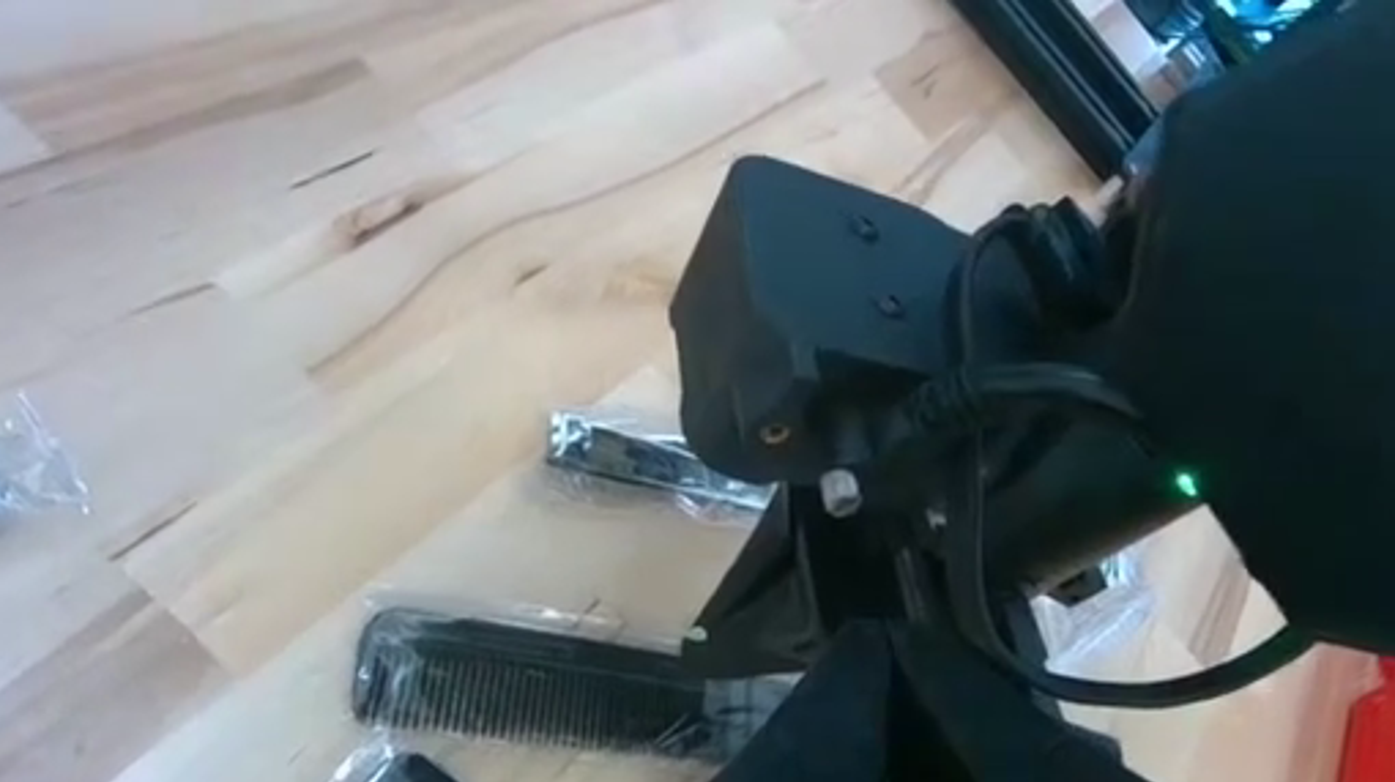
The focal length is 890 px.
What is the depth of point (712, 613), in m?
0.232
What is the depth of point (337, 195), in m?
0.258
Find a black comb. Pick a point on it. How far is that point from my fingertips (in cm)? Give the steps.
Where the fingertips would meet: at (897, 656), depth: about 11.0 cm
Black comb: at (455, 673), depth: about 22.7 cm
Ahead = object depth - fingertip depth = 22.7 - 11.0 = 11.7 cm
Right of the fingertips: about -10.2 cm
Down from the fingertips: about 2.5 cm
Distance = sqrt(ahead^2 + right^2 + down^2) = sqrt(11.7^2 + (-10.2)^2 + 2.5^2) = 15.7 cm
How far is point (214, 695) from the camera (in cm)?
19.9
